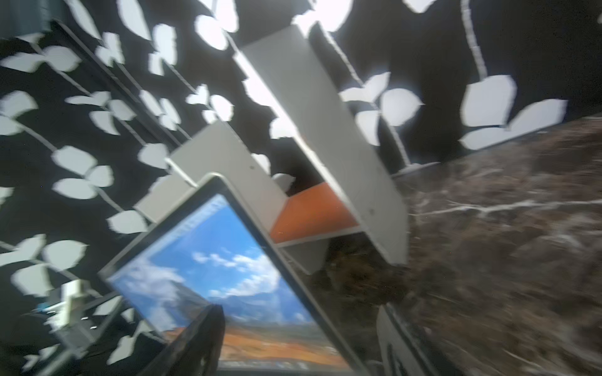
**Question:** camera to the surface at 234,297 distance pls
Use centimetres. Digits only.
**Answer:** 18.9

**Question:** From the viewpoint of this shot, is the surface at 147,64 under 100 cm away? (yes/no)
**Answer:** Yes.

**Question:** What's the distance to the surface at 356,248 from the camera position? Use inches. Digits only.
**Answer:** 17.4

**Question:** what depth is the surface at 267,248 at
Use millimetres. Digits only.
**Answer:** 146

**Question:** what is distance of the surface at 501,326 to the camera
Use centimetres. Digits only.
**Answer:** 22.5

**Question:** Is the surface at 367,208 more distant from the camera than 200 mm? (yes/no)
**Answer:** Yes.

